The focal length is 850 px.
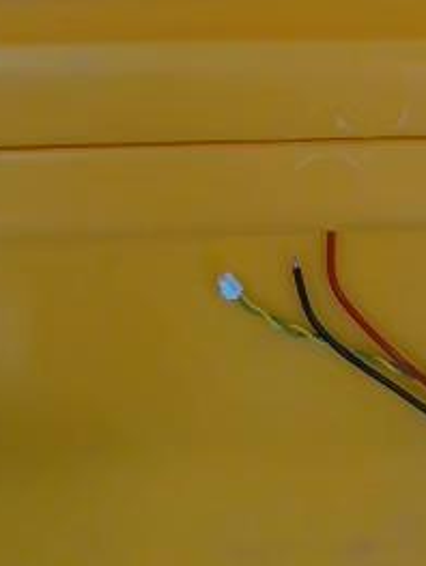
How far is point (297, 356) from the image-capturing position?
216mm

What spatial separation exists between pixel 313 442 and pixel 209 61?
0.125m

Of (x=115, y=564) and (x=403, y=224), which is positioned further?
(x=115, y=564)

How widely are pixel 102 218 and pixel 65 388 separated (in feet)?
0.314

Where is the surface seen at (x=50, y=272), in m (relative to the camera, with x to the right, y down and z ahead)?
(-0.039, -0.002, 0.212)

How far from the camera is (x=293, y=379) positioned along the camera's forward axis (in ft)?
0.716

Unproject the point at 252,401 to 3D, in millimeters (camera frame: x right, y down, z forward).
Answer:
(11, 31, 221)

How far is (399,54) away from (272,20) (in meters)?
0.056

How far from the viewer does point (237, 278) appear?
20.9 centimetres

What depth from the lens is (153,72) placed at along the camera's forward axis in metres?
0.130

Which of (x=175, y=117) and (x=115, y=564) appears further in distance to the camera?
(x=115, y=564)

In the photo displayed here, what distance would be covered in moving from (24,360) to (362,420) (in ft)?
0.289

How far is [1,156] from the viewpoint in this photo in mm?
135

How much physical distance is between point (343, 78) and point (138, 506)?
0.147 m

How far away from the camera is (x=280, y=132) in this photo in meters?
0.131

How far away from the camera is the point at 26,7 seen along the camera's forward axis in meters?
0.188

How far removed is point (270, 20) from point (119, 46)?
5.6 centimetres

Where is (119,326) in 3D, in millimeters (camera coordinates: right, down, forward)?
(-23, 11, 216)

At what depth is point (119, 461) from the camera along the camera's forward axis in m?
0.230

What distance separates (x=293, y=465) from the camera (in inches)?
8.96
